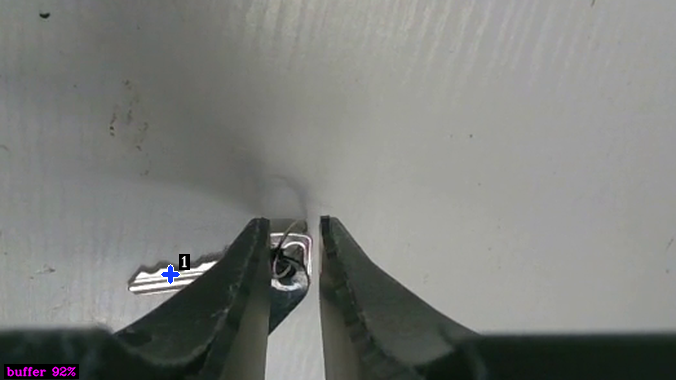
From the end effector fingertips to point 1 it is 1.5 inches.
